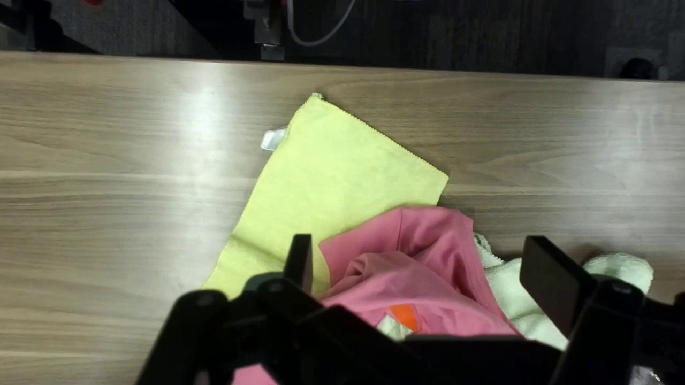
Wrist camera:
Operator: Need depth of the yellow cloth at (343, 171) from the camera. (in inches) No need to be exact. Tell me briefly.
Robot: That's 14 in.
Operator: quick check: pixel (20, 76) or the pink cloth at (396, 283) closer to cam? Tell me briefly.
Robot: I'd say the pink cloth at (396, 283).
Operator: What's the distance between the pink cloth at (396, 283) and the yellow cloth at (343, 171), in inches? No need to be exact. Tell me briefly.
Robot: Somewhere around 5 in.
